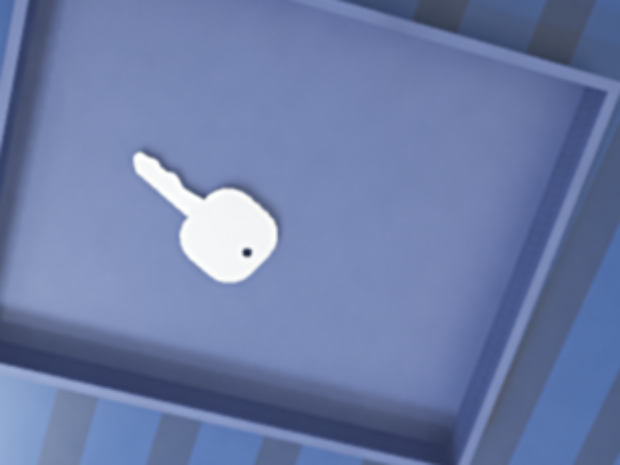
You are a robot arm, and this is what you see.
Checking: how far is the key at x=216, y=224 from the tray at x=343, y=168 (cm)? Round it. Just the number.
4
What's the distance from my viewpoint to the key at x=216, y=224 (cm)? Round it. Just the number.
27
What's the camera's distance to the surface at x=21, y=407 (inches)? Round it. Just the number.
11
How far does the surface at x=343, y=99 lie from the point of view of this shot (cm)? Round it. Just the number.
27
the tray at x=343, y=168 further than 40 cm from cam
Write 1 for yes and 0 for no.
0
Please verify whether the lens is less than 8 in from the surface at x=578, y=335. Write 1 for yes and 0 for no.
0
